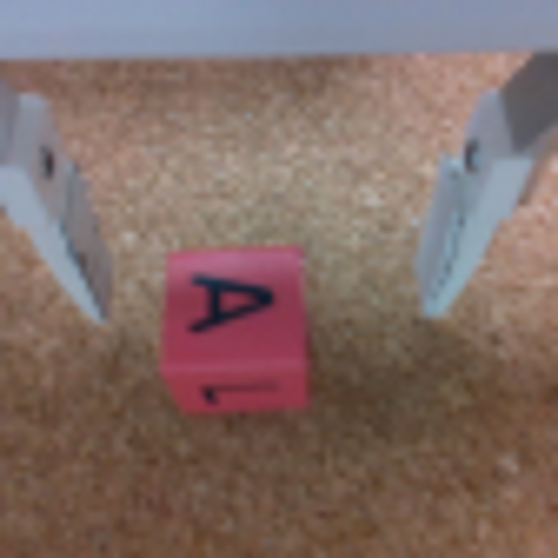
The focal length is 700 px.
[request] Range to the spot at (176,109) in metres? Just the number.
[reply] 0.242
[request] How far from the camera would you say the spot at (255,441) is in metres? Just the number.
[reply] 0.185
[request] How long would a straight line from the spot at (401,362) to the spot at (176,109) be in metres? Just the number.
[reply] 0.118
